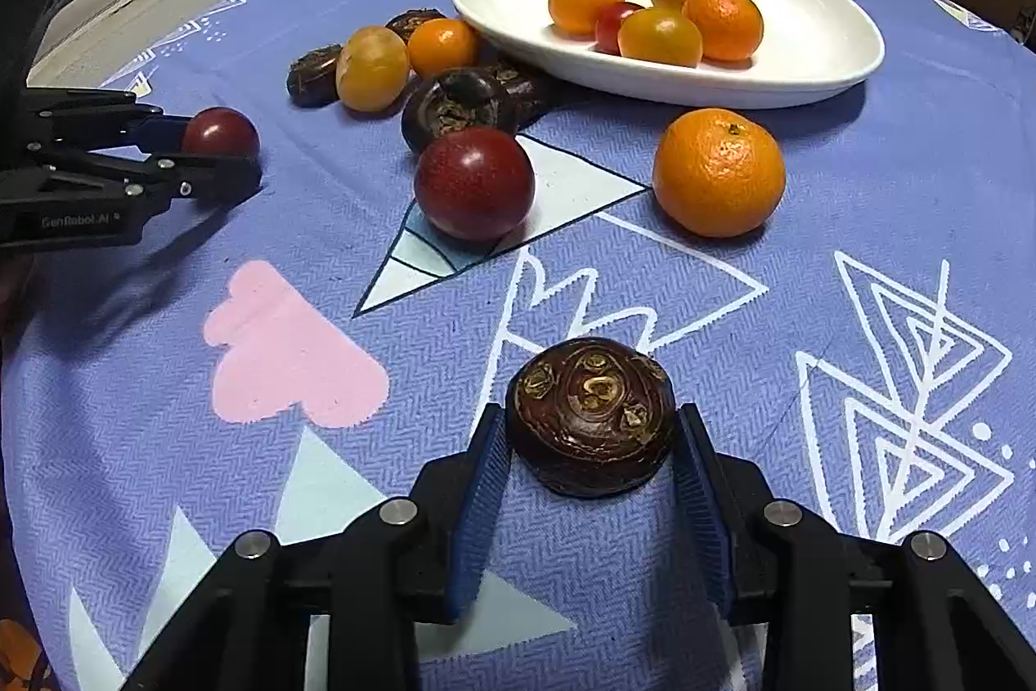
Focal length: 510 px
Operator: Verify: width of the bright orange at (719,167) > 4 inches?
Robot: No.
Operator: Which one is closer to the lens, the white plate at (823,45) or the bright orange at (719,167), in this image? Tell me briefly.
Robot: Should be the bright orange.
